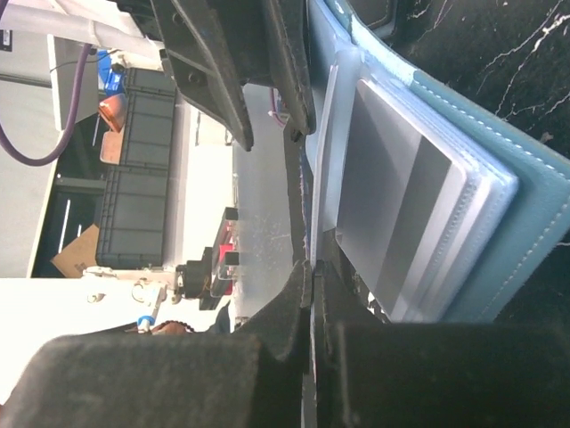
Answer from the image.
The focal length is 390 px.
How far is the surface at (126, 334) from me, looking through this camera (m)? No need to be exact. 0.03
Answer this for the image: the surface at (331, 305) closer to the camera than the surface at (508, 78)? yes
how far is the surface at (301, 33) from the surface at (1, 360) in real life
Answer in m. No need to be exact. 2.41
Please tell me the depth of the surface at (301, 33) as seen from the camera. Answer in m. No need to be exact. 0.17
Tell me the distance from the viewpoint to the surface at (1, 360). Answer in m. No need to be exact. 1.99
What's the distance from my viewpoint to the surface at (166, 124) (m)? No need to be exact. 2.72
